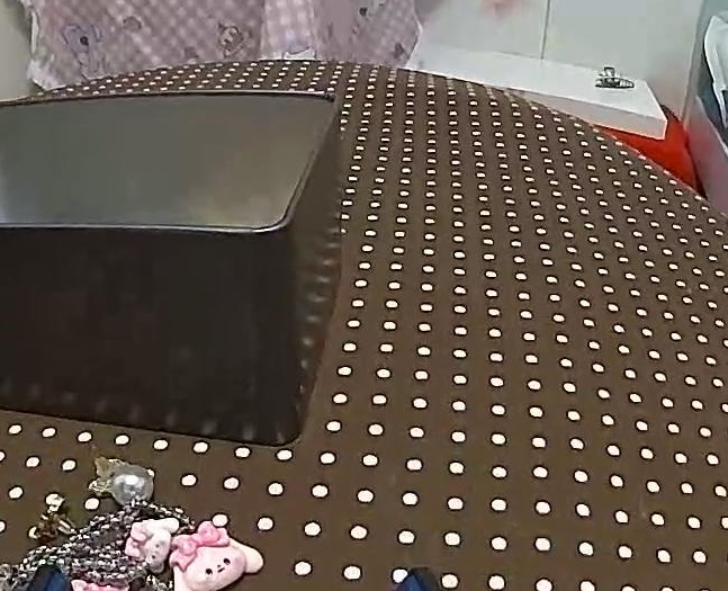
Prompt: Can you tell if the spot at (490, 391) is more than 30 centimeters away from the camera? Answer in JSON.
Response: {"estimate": false}

